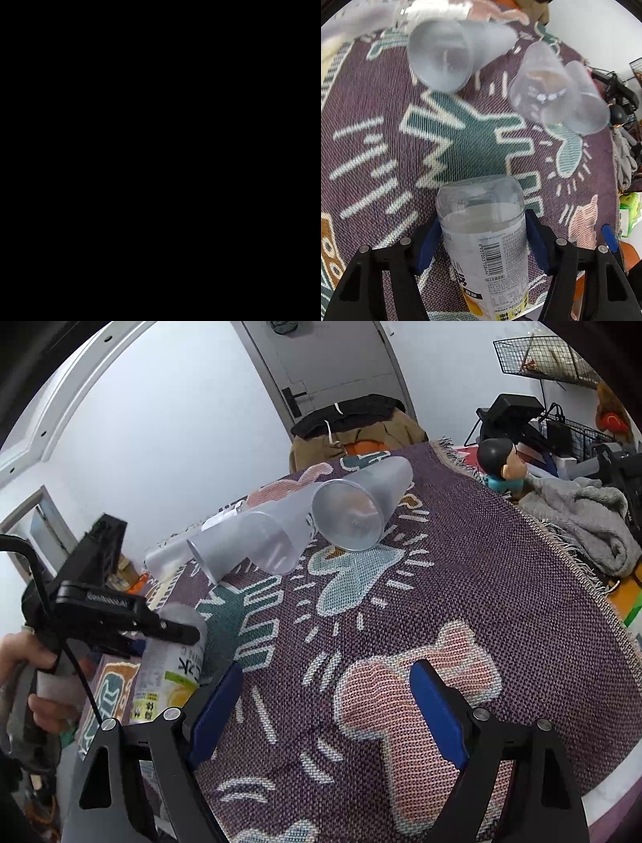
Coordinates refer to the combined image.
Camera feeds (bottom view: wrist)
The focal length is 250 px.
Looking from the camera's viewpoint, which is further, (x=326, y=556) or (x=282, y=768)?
(x=326, y=556)

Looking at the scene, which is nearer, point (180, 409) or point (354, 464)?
point (354, 464)

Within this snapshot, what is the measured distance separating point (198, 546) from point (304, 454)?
844 mm

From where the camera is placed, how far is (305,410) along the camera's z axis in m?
1.310

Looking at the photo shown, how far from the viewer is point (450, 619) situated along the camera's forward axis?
171 millimetres

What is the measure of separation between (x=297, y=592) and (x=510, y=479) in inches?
11.96

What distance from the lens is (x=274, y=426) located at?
4.547 feet

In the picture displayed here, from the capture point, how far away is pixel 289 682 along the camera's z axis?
190 mm

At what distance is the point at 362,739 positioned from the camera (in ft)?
0.457

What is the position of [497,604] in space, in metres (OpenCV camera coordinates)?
(0.136, 0.006, 0.160)

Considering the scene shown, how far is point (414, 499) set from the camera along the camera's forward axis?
1.052 ft

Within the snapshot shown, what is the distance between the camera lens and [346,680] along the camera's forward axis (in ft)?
0.566

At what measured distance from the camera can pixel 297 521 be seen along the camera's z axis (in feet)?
0.903

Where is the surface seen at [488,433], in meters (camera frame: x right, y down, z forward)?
(0.277, -0.276, 0.277)

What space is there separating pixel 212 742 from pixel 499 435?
0.510 m

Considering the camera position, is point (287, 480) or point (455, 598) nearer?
point (455, 598)

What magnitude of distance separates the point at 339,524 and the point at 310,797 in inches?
10.31
